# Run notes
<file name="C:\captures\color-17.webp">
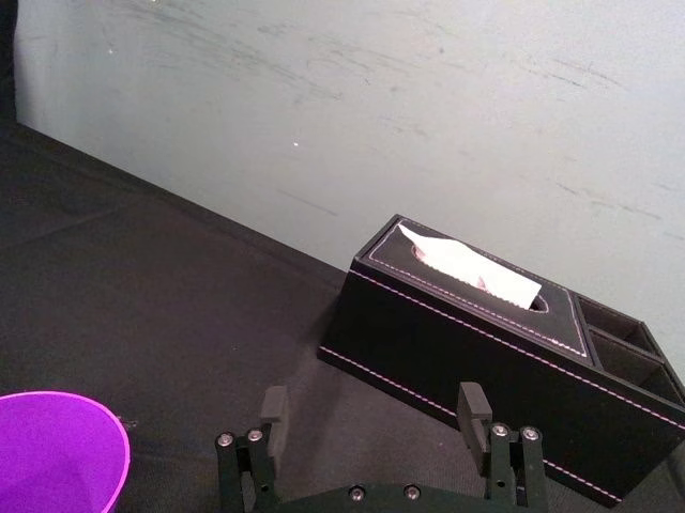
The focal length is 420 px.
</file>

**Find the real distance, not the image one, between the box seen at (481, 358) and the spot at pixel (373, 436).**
Approx. 92 millimeters

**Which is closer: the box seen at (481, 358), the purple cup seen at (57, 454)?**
The purple cup

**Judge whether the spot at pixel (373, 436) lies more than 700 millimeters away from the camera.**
No

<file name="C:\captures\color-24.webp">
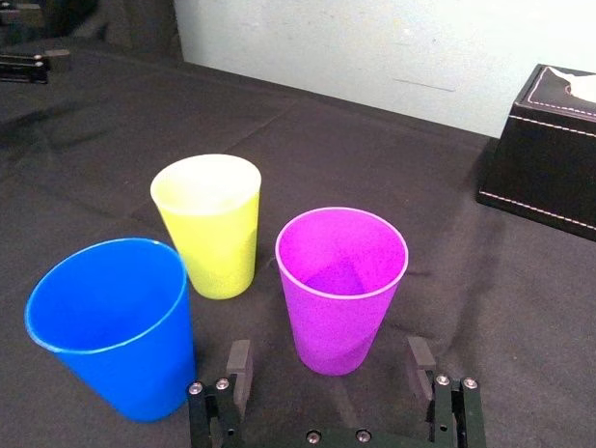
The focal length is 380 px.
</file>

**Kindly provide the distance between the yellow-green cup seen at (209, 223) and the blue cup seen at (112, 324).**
Approx. 78 millimeters

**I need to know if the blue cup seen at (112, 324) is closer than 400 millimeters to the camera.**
Yes

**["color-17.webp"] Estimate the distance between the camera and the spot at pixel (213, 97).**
Approx. 742 millimeters

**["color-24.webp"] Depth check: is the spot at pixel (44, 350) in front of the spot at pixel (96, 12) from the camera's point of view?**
Yes

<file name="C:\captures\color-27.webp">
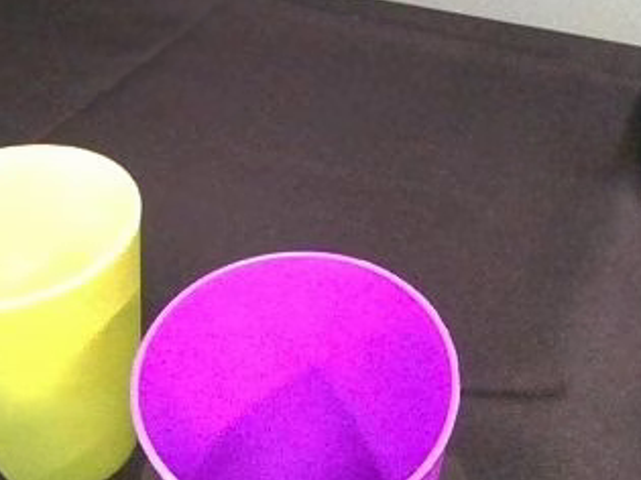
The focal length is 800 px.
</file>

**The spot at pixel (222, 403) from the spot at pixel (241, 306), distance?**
Approx. 24 millimeters

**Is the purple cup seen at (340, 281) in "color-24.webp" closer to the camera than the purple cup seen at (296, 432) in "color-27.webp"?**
No

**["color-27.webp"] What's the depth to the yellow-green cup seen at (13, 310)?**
Approx. 163 millimeters

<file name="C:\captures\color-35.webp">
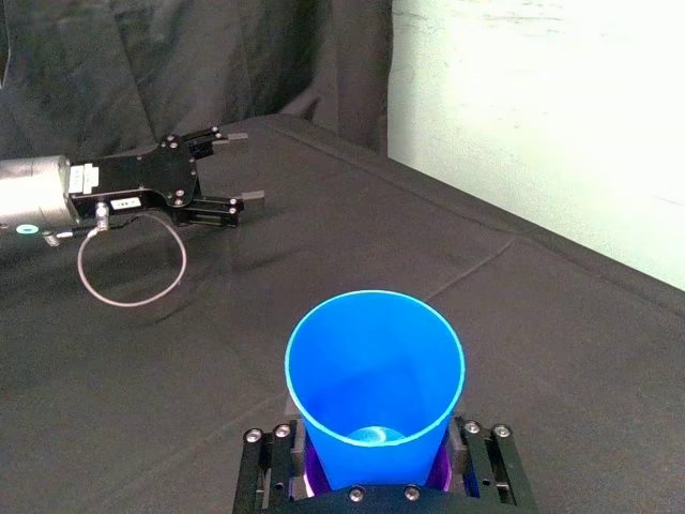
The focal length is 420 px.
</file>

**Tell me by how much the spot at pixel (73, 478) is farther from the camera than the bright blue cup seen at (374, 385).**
Approx. 89 millimeters

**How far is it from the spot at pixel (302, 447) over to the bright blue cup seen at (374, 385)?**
Approx. 48 millimeters

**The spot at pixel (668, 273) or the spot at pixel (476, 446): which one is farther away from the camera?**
The spot at pixel (668, 273)

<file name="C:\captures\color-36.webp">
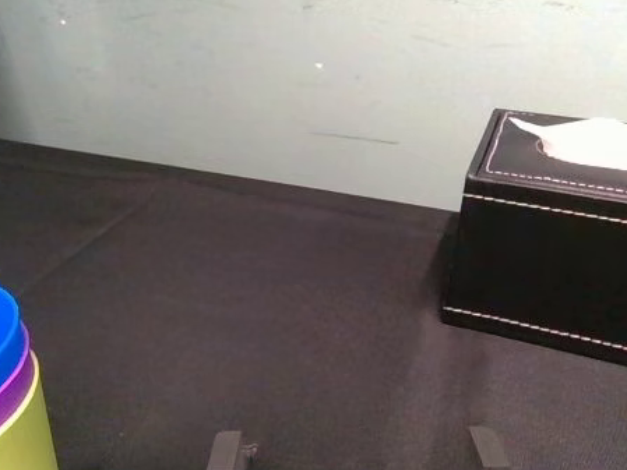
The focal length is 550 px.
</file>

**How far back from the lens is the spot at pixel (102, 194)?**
Approx. 479 millimeters

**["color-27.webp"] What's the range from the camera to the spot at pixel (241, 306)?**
Approx. 167 millimeters

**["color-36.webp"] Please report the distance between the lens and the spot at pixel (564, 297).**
Approx. 291 millimeters

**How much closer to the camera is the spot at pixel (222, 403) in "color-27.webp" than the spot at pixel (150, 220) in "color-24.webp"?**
154 millimeters

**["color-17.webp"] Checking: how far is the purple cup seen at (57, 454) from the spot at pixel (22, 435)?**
Approx. 15 millimeters

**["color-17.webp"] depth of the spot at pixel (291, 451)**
Approx. 260 millimeters

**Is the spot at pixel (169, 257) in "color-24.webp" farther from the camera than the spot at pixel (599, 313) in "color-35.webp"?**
No

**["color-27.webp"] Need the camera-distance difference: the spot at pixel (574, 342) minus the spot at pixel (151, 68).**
Approx. -150 millimeters

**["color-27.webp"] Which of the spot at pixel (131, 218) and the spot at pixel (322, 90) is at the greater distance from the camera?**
The spot at pixel (322, 90)

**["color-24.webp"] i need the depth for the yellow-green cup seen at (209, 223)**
Approx. 207 millimeters

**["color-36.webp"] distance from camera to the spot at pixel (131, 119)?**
Approx. 865 millimeters

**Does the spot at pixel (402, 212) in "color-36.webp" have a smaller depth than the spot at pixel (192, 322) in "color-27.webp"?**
No

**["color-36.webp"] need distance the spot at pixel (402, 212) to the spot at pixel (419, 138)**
Approx. 288 millimeters

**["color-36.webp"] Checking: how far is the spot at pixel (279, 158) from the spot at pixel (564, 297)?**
Approx. 561 millimeters

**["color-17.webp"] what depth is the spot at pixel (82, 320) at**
Approx. 296 millimeters

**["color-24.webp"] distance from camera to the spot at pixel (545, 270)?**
Approx. 286 millimeters

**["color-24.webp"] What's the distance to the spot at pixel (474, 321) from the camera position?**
Approx. 250 millimeters

